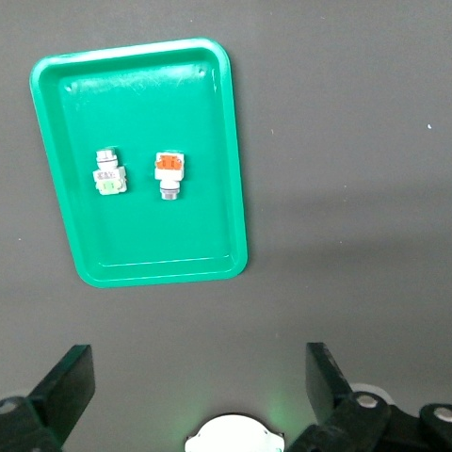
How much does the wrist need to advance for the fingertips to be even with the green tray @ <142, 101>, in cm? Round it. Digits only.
36
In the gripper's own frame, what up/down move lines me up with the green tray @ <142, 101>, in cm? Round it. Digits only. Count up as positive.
21
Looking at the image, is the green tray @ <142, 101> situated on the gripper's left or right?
left
